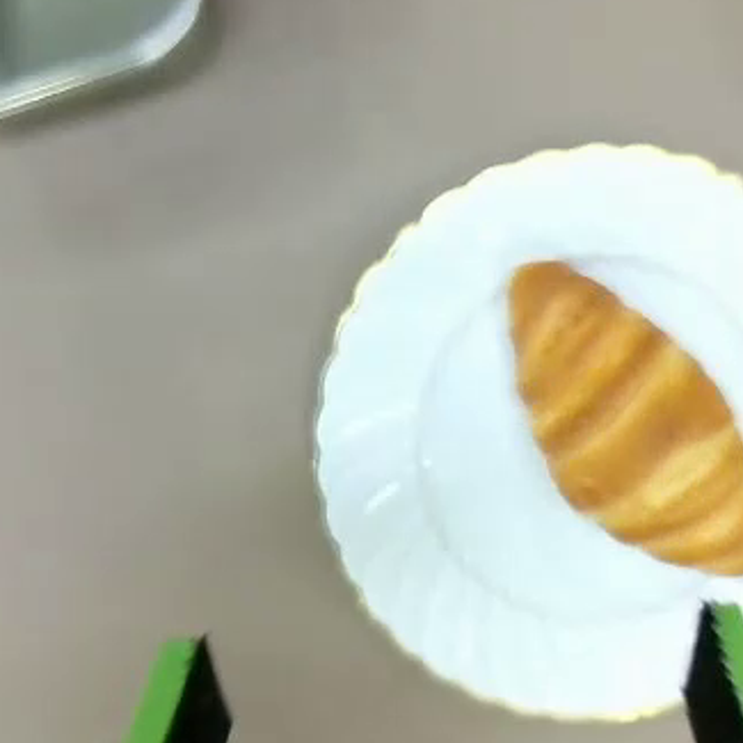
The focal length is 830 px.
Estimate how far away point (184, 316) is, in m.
0.323
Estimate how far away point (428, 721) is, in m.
0.349
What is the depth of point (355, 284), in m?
0.318
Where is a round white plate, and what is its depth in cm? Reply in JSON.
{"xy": [547, 616], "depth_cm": 32.9}
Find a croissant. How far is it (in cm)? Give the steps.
Position in the image: (638, 437)
Edges: (547, 460), (711, 384)
Size in the image = sqrt((711 - 547)^2 + (460 - 384)^2) = 181 px
True size ≈ 6.6 cm
Distance = focal length * true size / size in the image = 830 * 6.6 / 181 = 30.3 cm
